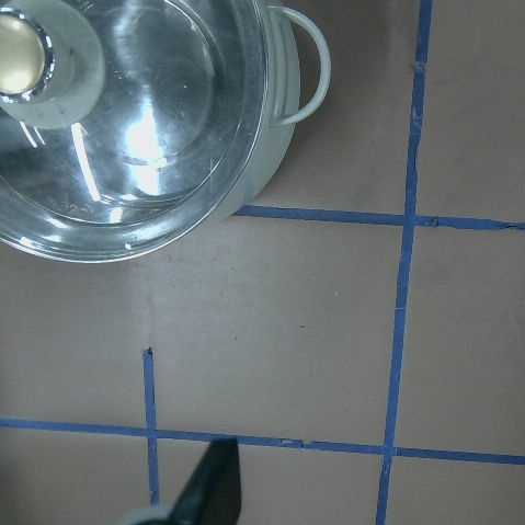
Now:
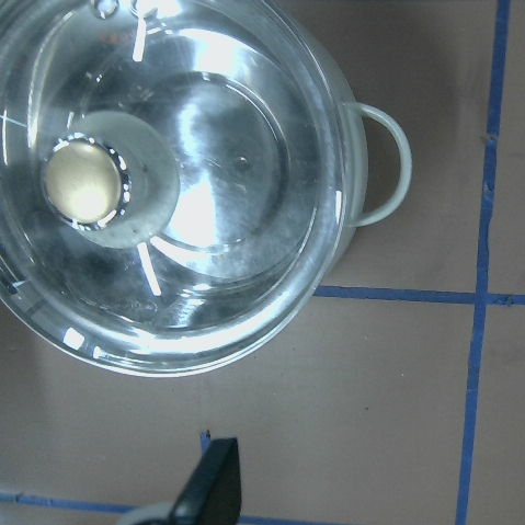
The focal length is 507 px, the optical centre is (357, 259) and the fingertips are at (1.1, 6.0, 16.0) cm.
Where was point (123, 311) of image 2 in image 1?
[58, 210]
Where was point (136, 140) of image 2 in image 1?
[63, 23]
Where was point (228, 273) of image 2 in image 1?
[166, 186]
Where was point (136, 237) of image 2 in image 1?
[64, 118]
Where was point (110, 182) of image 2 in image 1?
[34, 57]
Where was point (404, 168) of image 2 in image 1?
[323, 70]
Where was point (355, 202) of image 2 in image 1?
[278, 101]
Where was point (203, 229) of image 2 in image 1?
[140, 141]
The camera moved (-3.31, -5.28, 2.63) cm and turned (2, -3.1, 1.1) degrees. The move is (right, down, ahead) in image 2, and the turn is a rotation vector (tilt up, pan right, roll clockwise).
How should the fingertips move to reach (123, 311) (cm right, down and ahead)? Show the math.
In image 1: (58, 210)
Lens distortion: small
Without the rotation = (58, 210) rotated by (-2, 3.1, -1.1) degrees = (94, 234)
Shift in y = 234 - 311 = -77 px
Pixels from centre = 234 - 259 = -25 px
Depth = (focal length * move down - pixels from centre * move ahead) / shift = (507 * (-5.28) - (-25) * 2.63) / (-77) = (-2676.96 - (-65.75)) / (-77) = -2611.21 / (-77) = 33.9 cm
Right of the camera = (x - centre x) * depth / focal length = (123 - 357) * 33.9 / 507 = -15.6 cm
Down from the camera = (y - centre y) * depth / focal length = (311 - 259) * 33.9 / 507 = 3.5 cm
Offset = (right, down, depth) - fingertips = (-15.6, 3.5, 33.9) - (1.1, 6.0, 16.0) = (-16.7, -2.5, 17.9) cm
Between the fingers? no
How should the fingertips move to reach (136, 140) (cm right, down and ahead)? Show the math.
In image 1: (63, 23)
Lens distortion: small
Without the rotation = (63, 23) rotated by (-2, 3.1, -1.1) degrees = (99, 56)
Shift in y = 56 - 140 = -84 px
Pixels from centre = 56 - 259 = -203 px
Depth = (focal length * move down - pixels from centre * move ahead) / shift = (507 * (-5.28) - (-203) * 2.63) / (-84) = (-2676.96 - (-533.89)) / (-84) = -2143.07 / (-84) = 25.5 cm
Right of the camera = (x - centre x) * depth / focal length = (136 - 357) * 25.5 / 507 = -11.1 cm
Down from the camera = (y - centre y) * depth / focal length = (140 - 259) * 25.5 / 507 = -6.0 cm
Offset = (right, down, depth) - fingertips = (-11.1, -6.0, 25.5) - (1.1, 6.0, 16.0) = (-12.2, -12.0, 9.5) cm
Between the fingers? no
